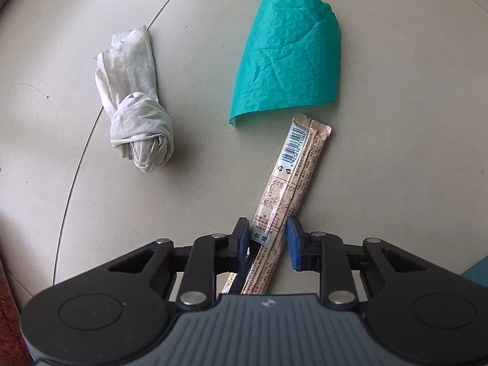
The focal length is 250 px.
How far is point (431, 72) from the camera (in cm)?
21.8
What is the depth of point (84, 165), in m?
0.179
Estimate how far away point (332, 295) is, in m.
0.061
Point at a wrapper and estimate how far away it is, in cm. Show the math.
Pixel: (287, 181)
Edge pixels: (261, 199), (295, 212)
Apparent size = sqrt((295 - 261)^2 + (212 - 199)^2) = 36 px
Physical size: about 2.5 cm
Depth = focal length * physical size / apparent size = 250 * 2.5 / 36 = 17.4 cm
